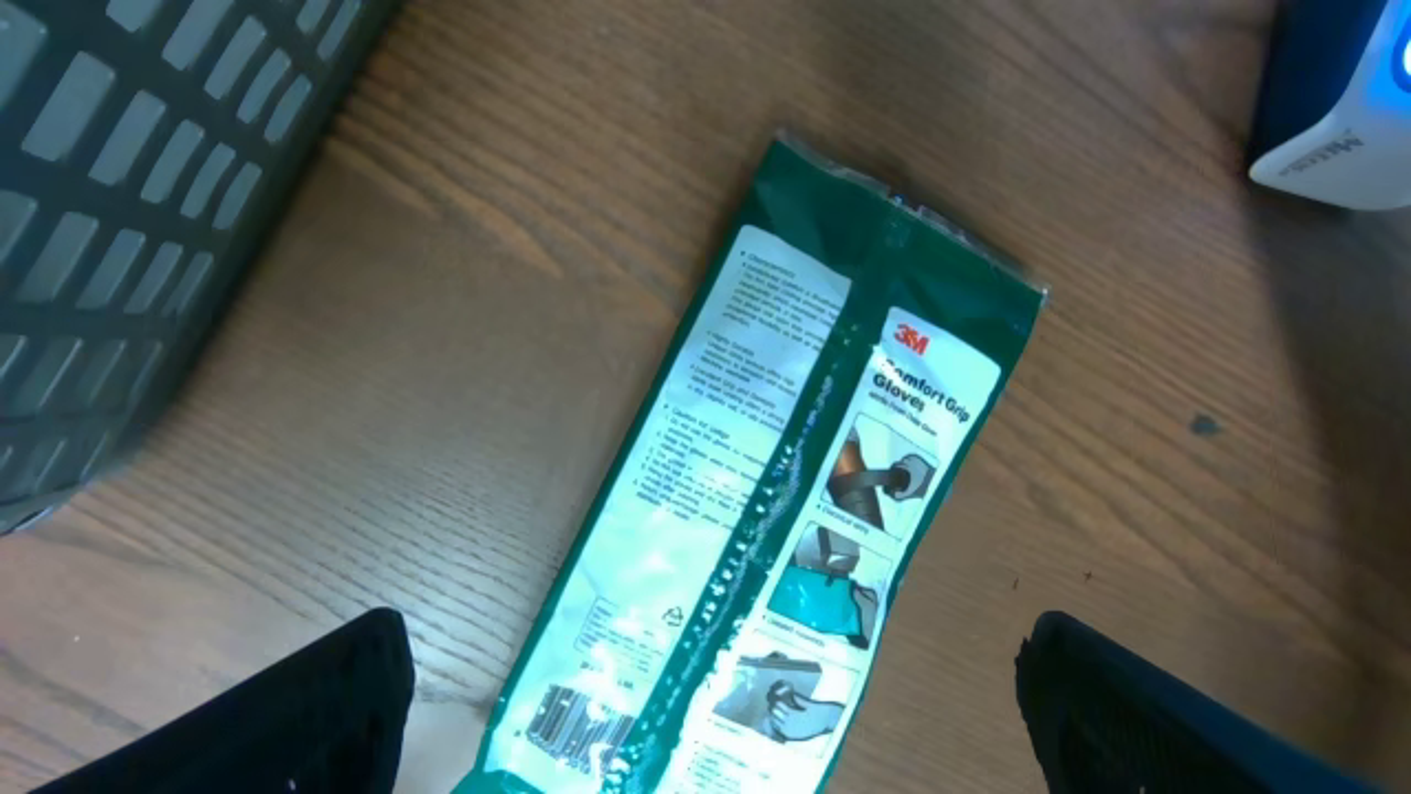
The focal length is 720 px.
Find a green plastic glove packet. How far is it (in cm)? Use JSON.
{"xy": [684, 691], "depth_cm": 28.1}
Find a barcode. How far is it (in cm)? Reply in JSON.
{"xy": [580, 731], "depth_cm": 28.0}
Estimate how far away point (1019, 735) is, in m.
0.343
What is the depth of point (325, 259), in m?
0.307
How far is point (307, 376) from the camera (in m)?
0.306
